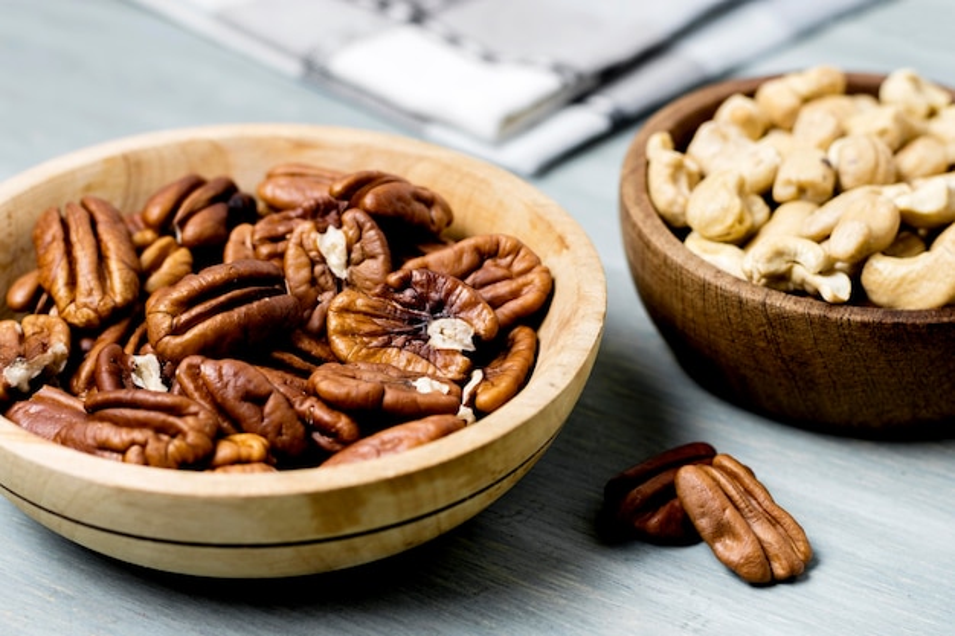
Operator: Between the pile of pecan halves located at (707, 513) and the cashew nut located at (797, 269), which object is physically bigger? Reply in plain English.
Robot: The bigger one is the pile of pecan halves.
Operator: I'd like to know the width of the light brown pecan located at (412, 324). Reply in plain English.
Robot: It measures about 22 mm.
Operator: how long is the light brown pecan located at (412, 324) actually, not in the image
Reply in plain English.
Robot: It comes to about 36 mm.
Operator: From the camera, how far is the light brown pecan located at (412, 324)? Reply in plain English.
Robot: 389 mm, roughly.
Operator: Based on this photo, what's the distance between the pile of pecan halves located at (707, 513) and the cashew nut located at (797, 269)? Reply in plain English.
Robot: roughly 59 mm
